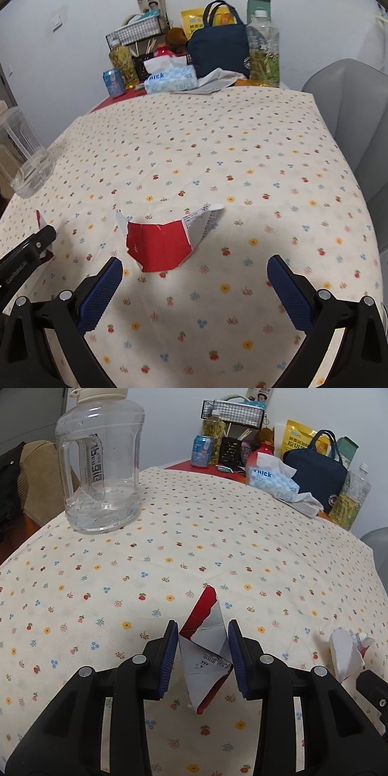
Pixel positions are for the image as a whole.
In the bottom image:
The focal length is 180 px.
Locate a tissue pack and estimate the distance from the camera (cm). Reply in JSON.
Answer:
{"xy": [273, 477], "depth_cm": 39.0}

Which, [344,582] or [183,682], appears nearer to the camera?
[183,682]

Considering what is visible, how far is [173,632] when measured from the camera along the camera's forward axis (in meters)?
0.108

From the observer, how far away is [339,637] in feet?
0.394

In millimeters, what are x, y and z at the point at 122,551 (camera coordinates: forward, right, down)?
(204, -84, -36)

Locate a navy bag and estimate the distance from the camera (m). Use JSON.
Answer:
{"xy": [315, 468], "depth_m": 0.395}

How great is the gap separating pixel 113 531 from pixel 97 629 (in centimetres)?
14.4

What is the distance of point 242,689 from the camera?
0.229 feet

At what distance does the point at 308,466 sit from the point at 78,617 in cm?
65.4

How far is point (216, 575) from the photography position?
196 millimetres

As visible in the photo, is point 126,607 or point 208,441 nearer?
point 126,607

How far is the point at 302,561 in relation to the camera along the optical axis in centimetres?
23.6

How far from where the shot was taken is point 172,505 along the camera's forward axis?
0.295 metres

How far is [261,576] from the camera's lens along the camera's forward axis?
0.668 ft

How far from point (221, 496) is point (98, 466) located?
0.261m

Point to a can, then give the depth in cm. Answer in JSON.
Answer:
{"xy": [201, 452], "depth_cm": 48.1}

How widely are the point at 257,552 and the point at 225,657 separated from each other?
6.54 inches

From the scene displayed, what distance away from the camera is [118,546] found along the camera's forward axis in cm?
20.8

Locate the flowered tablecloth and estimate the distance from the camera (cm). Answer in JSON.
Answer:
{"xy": [172, 537], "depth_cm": 23.1}

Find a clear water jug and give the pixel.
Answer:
(100, 468)

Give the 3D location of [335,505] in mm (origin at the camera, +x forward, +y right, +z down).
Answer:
(407, 433, -234)
